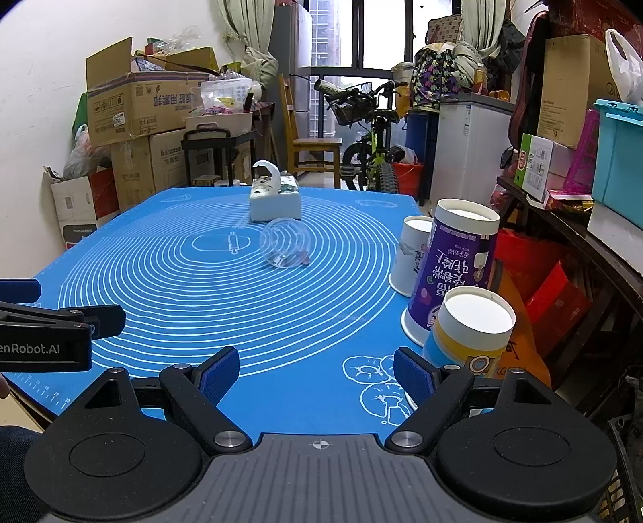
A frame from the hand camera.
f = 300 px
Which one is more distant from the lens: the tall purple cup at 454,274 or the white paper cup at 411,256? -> The white paper cup, by depth.
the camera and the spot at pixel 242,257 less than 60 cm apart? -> yes
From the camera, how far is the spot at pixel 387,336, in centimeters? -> 27.0 cm.
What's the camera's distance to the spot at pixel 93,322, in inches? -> Roughly 4.8 in from the viewpoint.
